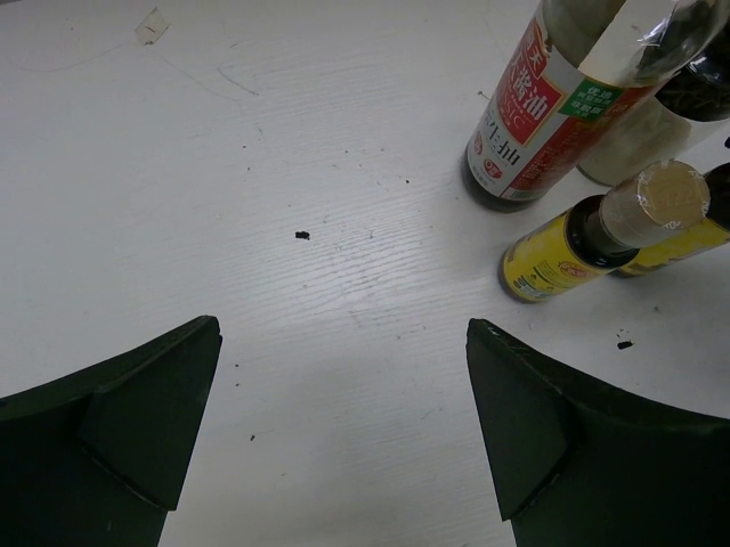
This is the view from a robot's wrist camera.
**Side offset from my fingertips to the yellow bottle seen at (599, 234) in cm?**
Right: 11.3 centimetres.

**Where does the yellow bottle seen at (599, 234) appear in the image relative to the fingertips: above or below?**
Above.

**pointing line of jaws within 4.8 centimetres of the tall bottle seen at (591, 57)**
No.

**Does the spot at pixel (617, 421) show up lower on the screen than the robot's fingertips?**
Yes.

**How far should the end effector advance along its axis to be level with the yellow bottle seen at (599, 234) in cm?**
5.9 centimetres.

